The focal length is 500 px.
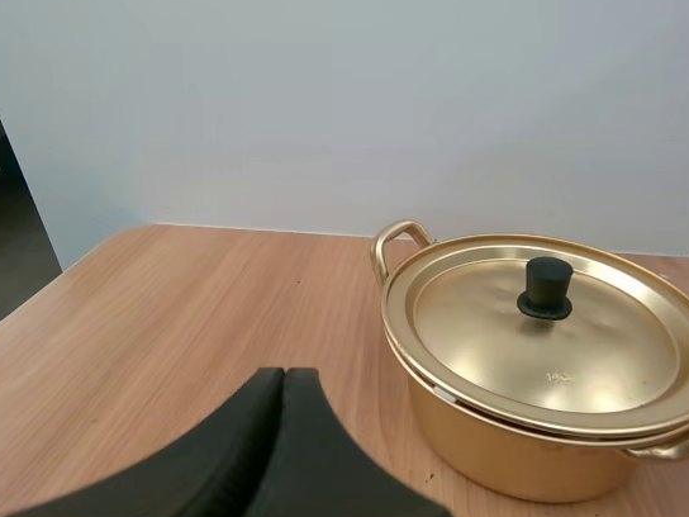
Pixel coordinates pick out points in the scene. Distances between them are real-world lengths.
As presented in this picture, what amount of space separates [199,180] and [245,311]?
17.9 centimetres

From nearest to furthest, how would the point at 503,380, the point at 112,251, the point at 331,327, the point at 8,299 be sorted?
the point at 503,380
the point at 331,327
the point at 112,251
the point at 8,299

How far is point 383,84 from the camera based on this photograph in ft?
1.394

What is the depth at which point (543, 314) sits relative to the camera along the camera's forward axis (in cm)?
25.0

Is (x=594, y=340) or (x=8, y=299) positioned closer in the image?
(x=594, y=340)

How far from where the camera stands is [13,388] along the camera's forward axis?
0.323 meters

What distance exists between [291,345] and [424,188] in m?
0.203

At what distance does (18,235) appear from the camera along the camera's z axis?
214.9 cm

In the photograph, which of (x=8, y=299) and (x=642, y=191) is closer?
(x=642, y=191)

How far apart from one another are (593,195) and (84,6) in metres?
0.485

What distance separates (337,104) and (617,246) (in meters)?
0.291

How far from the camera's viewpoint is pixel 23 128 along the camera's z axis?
1.684ft

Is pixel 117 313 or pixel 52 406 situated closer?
pixel 52 406

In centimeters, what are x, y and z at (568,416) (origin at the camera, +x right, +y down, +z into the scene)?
(9.1, 6.4, 20.0)

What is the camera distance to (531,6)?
0.376 metres

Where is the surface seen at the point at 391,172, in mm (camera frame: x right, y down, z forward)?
(44, -80, 464)

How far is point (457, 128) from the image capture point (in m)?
0.433

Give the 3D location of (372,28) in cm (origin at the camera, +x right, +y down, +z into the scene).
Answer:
(2.3, -18.8, 40.4)

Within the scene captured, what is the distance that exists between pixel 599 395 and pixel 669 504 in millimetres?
87

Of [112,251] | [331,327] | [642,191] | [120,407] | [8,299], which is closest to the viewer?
[120,407]

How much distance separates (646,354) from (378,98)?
29.5cm

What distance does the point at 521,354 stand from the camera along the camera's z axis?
23.2cm

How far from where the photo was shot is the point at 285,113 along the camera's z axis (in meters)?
0.454
